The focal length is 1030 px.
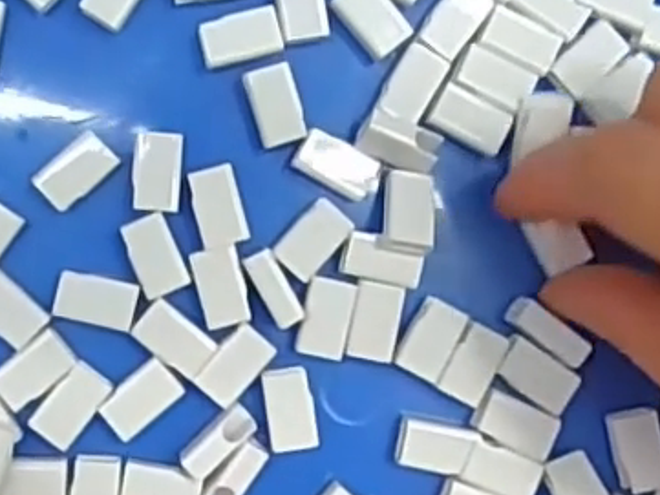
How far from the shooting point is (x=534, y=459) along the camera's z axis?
0.239m

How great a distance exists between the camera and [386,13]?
0.759 ft

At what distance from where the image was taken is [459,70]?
0.234 m

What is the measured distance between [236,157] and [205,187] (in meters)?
0.011

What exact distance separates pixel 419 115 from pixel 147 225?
6.5cm

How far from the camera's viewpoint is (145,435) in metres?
0.227

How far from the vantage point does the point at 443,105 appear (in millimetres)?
234

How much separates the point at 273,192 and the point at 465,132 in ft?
0.149

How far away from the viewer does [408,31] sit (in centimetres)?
23.2

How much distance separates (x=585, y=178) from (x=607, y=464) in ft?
0.268

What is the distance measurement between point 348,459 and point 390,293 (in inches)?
1.53

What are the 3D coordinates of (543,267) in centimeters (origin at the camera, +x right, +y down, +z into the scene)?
(4.9, 0.4, 24.2)

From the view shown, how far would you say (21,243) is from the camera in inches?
8.88

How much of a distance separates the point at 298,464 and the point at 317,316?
3.4 centimetres

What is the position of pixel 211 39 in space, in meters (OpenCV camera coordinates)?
(-0.026, -0.046, 0.224)

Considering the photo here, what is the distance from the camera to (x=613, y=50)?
0.788 ft

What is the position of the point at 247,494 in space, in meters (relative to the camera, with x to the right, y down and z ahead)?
(-0.018, 0.054, 0.229)

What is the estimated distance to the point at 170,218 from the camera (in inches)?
8.90
